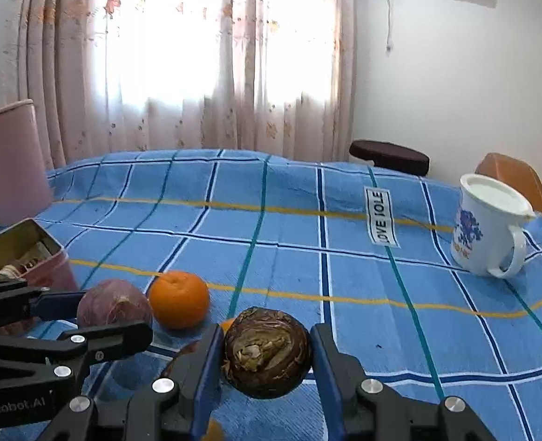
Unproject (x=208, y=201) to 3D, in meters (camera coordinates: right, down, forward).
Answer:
(-0.086, -0.027, 0.388)

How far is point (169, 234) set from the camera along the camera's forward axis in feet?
1.057

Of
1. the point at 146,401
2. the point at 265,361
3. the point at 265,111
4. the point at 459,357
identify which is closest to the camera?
the point at 146,401

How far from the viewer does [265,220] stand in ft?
1.161

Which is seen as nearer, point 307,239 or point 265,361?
point 265,361

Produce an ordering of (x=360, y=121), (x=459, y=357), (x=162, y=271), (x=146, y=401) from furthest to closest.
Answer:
1. (x=360, y=121)
2. (x=162, y=271)
3. (x=459, y=357)
4. (x=146, y=401)

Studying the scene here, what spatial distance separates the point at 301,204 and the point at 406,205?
0.143 m

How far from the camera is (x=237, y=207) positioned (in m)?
0.381

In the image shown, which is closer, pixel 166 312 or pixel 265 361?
pixel 265 361

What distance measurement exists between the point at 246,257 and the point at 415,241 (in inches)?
8.27

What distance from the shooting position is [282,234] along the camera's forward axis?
0.327m

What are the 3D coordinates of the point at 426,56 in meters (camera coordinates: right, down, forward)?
(1.255, -1.383, 1.799)

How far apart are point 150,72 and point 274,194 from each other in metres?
1.064

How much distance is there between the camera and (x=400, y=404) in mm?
59

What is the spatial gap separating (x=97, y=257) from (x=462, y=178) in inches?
16.94

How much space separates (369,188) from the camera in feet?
1.207

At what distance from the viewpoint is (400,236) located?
1.102ft

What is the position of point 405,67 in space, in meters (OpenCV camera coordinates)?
(1.113, -1.308, 1.955)

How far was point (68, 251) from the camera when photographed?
281 millimetres

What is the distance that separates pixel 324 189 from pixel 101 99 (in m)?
1.030

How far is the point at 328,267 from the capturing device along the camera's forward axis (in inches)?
10.70

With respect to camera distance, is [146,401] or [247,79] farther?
[247,79]

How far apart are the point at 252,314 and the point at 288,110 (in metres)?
1.851
